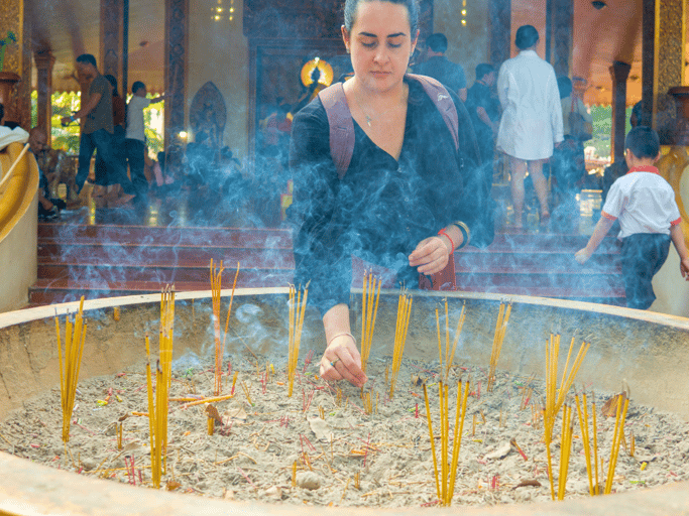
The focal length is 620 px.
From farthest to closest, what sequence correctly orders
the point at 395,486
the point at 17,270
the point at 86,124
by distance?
the point at 86,124 > the point at 17,270 > the point at 395,486

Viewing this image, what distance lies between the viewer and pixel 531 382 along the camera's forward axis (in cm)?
167

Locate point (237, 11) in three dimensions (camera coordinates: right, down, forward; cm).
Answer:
(-152, -352, 893)

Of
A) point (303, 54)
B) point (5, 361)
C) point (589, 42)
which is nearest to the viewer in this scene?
point (5, 361)

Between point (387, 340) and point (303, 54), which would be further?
point (303, 54)

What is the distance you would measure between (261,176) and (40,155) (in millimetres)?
3022

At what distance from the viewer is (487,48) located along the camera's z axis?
785 centimetres

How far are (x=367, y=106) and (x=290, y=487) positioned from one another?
103 cm

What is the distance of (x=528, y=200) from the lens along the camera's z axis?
639 centimetres

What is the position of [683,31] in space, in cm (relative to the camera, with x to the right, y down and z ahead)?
(262, -175, 475)

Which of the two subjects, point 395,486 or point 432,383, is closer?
point 395,486

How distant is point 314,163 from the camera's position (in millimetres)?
1635

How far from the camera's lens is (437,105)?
1704 millimetres

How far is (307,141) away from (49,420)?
879 mm

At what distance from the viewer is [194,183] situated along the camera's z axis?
9.03 metres

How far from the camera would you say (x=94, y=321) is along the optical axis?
158 cm

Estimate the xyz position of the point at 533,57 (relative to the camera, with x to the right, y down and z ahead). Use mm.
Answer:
(1434, -1521, 4704)

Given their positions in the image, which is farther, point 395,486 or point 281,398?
point 281,398

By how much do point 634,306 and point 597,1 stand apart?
7268 mm

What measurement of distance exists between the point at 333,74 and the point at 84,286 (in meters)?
5.70

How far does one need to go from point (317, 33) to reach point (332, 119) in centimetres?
764

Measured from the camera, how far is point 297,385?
163 cm

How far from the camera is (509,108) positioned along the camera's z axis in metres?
4.86
